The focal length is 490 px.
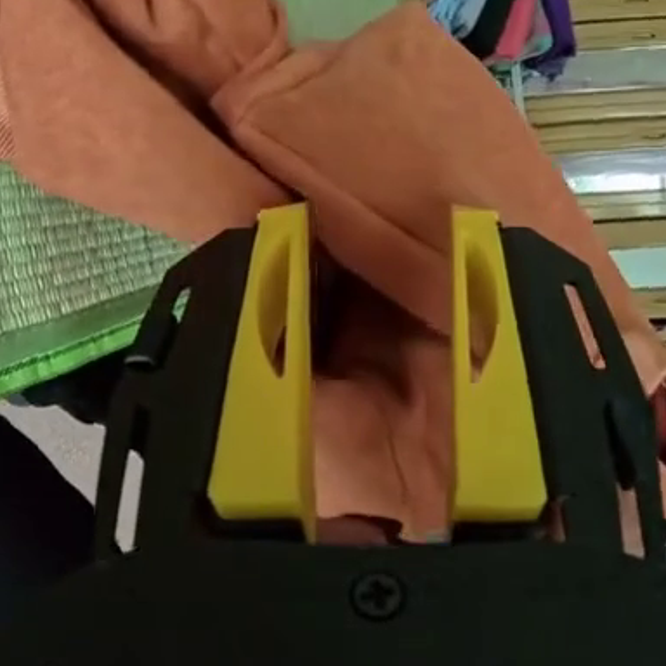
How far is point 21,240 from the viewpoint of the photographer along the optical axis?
27.3cm

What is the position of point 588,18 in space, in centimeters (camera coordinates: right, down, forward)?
(103.3, -123.4, 150.7)

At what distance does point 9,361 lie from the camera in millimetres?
271

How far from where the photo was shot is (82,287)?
31.4 centimetres

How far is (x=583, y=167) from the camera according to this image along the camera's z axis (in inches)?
69.53

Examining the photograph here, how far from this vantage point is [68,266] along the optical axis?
0.994 ft

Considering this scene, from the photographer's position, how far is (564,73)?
1.643 meters

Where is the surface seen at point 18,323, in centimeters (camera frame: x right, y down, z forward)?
(-19.7, 0.2, 27.4)

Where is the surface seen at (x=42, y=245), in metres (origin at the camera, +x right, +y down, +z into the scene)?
(-0.191, -0.049, 0.286)

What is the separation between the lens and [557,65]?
147.6 cm

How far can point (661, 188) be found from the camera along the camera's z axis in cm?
164.8

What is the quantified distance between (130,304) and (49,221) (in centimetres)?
8.8

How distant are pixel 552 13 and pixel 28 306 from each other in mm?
1691

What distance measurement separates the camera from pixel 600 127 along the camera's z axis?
5.472ft
